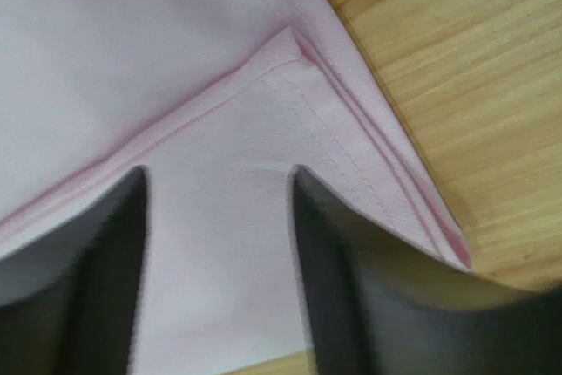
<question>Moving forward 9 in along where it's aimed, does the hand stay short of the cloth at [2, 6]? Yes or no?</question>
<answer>no</answer>
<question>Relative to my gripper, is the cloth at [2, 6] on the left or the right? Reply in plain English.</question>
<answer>To grasp the cloth at [2, 6], the jaws have to slide left.</answer>
